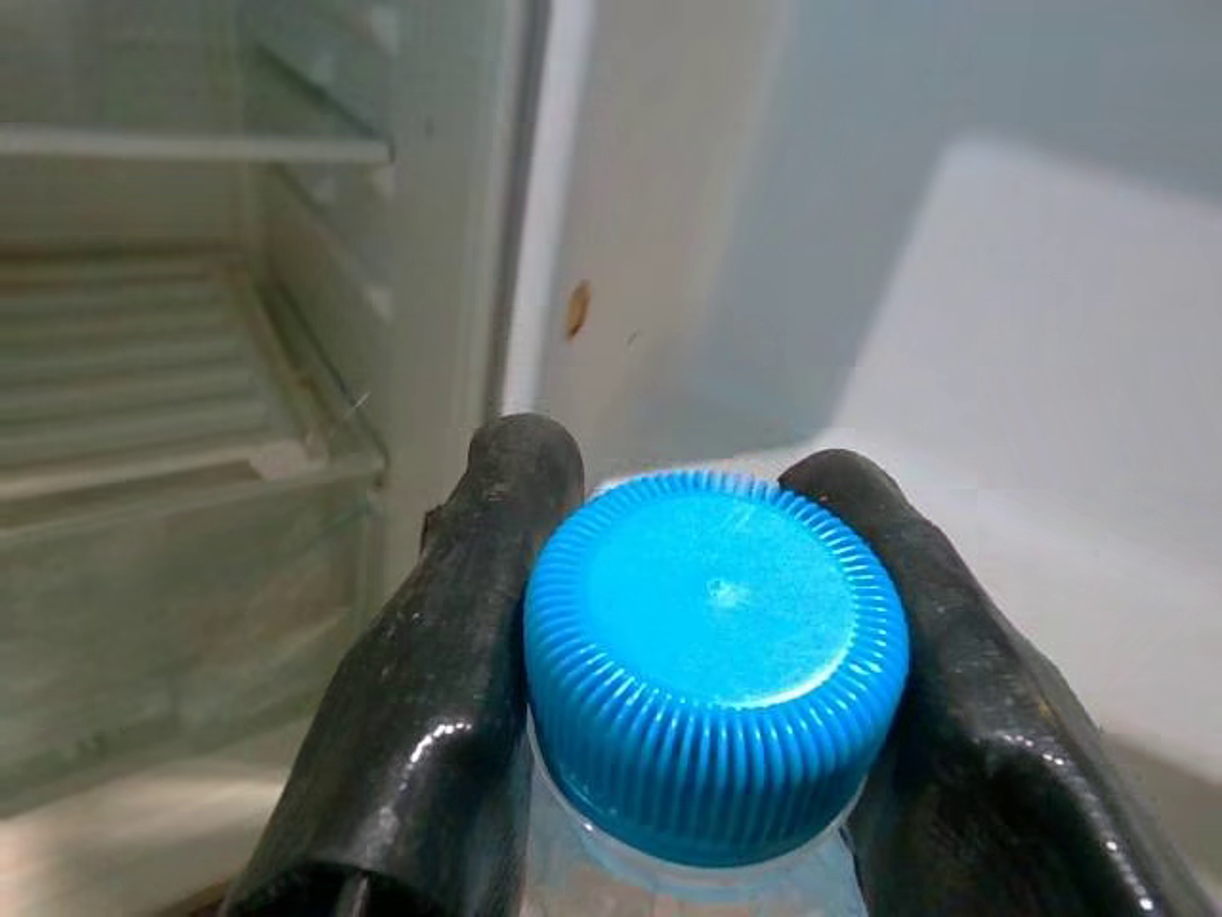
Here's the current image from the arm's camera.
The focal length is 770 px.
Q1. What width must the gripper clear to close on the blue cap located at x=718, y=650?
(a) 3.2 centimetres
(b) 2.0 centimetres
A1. a

